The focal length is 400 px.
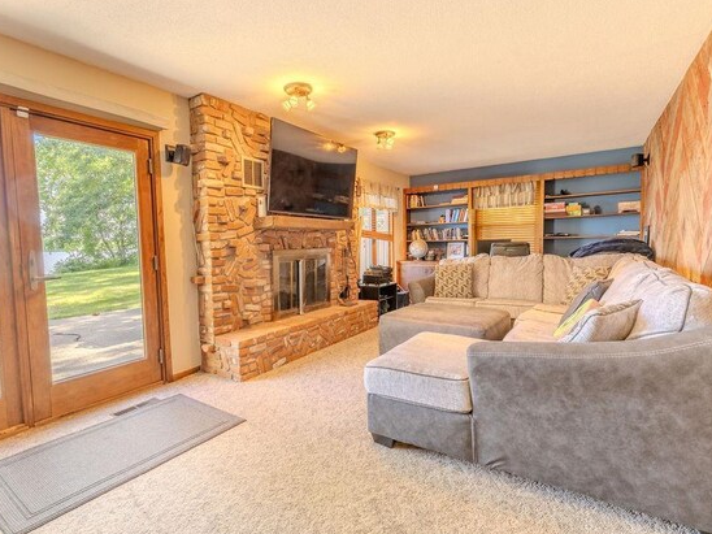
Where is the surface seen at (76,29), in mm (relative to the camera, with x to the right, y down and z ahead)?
(-1518, -1287, 2070)

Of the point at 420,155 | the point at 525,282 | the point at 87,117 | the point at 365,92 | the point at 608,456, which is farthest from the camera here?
the point at 420,155

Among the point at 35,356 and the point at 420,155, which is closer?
the point at 35,356

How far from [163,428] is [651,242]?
4786mm

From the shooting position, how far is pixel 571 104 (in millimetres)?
3504

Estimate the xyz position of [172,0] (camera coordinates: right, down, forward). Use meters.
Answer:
(-0.88, -1.28, 1.86)

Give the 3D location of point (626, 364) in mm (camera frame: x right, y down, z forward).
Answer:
(951, 344, 1446)

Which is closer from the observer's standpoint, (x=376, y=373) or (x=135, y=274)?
(x=376, y=373)

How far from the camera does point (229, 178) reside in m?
3.26

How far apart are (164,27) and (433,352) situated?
2264 mm

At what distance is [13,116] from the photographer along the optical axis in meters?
2.19

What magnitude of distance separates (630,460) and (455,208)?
5.34 meters

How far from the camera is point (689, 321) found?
154cm

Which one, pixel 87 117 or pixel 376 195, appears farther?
pixel 376 195

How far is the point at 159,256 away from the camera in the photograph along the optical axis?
115 inches

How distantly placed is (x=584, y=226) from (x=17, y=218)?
20.7ft

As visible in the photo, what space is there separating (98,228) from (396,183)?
475 cm

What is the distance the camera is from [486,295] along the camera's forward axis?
4.51 m

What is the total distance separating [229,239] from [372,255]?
326 cm

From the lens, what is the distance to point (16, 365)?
222 centimetres

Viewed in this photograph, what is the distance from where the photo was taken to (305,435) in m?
2.19

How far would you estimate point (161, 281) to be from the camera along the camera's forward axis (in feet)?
9.65

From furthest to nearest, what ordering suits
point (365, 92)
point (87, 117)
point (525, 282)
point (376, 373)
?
point (525, 282) → point (365, 92) → point (87, 117) → point (376, 373)
